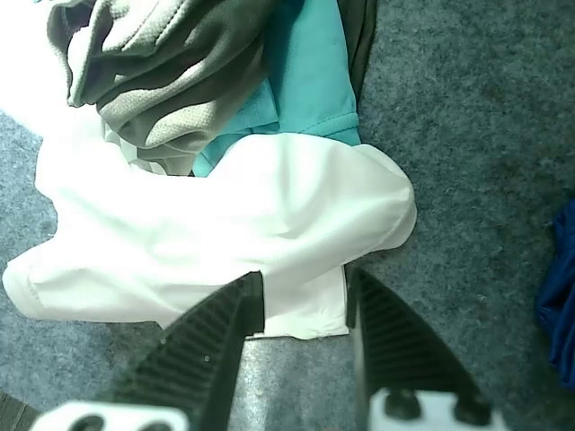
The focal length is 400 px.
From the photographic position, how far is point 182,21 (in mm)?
158

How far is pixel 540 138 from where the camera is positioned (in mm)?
246

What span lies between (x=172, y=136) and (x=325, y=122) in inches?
3.22

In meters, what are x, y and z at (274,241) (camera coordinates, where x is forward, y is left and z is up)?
(0.193, 0.006, -0.012)

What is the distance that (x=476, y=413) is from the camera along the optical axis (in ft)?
0.247

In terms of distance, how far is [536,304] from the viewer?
250mm

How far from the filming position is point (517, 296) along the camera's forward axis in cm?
25.2

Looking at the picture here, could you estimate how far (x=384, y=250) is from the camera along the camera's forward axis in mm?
256

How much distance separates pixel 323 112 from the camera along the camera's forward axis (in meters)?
0.222

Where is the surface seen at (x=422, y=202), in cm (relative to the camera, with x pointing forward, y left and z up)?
(25.3, -8.5, 0.9)

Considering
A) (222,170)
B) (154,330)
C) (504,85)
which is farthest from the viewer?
(154,330)

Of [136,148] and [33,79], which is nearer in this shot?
[136,148]

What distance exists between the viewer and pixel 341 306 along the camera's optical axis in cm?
24.9

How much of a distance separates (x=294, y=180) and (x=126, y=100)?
0.085 m

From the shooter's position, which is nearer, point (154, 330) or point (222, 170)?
point (222, 170)

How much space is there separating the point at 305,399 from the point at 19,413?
0.196 metres

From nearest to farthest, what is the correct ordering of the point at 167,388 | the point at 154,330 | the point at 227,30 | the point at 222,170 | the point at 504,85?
1. the point at 167,388
2. the point at 227,30
3. the point at 222,170
4. the point at 504,85
5. the point at 154,330

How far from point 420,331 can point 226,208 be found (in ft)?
0.348

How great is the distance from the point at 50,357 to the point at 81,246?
13.4 centimetres

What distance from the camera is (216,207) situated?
0.599ft

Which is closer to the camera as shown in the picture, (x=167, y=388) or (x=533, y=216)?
(x=167, y=388)

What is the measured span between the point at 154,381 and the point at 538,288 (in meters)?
0.248

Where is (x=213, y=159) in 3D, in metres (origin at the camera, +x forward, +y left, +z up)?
(0.229, 0.041, 0.032)
